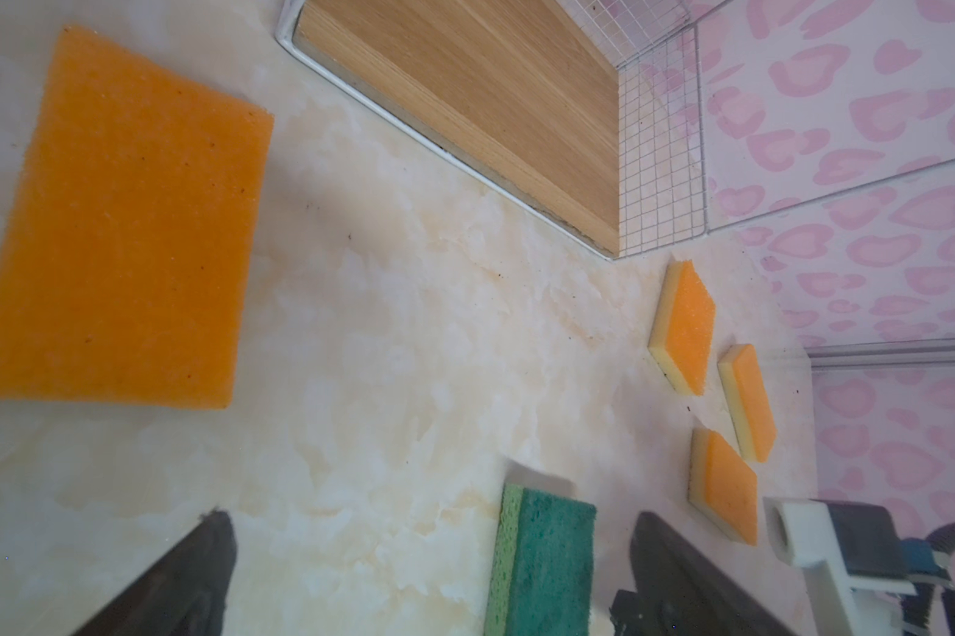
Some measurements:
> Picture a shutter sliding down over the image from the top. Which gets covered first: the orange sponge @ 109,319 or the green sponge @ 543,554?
The orange sponge
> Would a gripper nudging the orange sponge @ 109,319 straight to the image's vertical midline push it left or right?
Right
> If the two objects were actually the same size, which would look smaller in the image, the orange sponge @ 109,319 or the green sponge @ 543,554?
The green sponge
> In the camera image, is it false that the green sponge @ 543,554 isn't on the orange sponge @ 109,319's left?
No
